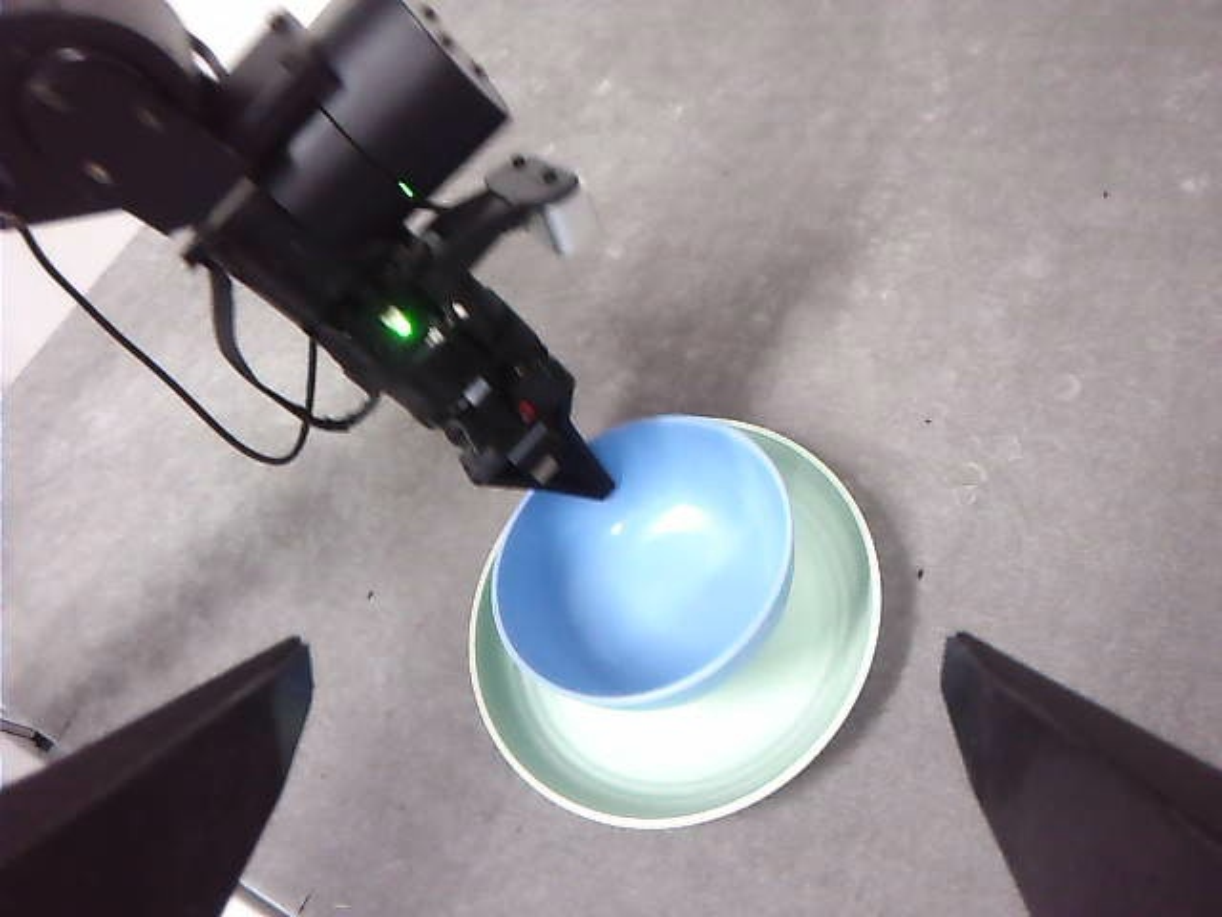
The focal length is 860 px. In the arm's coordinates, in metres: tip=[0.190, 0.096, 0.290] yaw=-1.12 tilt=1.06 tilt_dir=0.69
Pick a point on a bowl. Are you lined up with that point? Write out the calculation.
Bowl: pixel (650, 556)
Spot straight below the gripper: below the picture
Offset right in the picture ≈ -0.083 m
Offset up in the picture ≈ 0.158 m
Picture right, in the arm's axes = (cos(yaw), sin(yaw)) = (cos(-1.12), sin(-1.12)) = (0.436, -0.900)
Picture up, in the arm's axes = (-sin(yaw), cos(yaw)) = (0.900, 0.436)
Move = offset right · picture right + offset up · picture up = -0.083 · (0.436, -0.900) + 0.158 · (0.900, 0.436) = (0.106, 0.144) m
New position = tip + move = (0.190, 0.096) + (0.106, 0.144) = (0.296, 0.240) m
Distance to move = √(0.106² + 0.144²) = 0.179 m
Lined up (within 0.02 m)? 0.179 ≥ 0.02, so no
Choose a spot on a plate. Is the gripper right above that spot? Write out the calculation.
Plate: pixel (829, 629)
Spot straight below the gripper: below the picture
Offset right in the picture ≈ -0.008 m
Offset up in the picture ≈ 0.122 m
Picture right, in the arm's axes = (cos(yaw), sin(yaw)) = (cos(-1.12), sin(-1.12)) = (0.436, -0.900)
Picture up, in the arm's axes = (-sin(yaw), cos(yaw)) = (0.900, 0.436)
Move = offset right · picture right + offset up · picture up = -0.008 · (0.436, -0.900) + 0.122 · (0.900, 0.436) = (0.106, 0.060) m
New position = tip + move = (0.190, 0.096) + (0.106, 0.060) = (0.296, 0.156) m
Distance to move = √(0.106² + 0.060²) = 0.122 m
Lined up (within 0.02 m)? 0.122 ≥ 0.02, so no
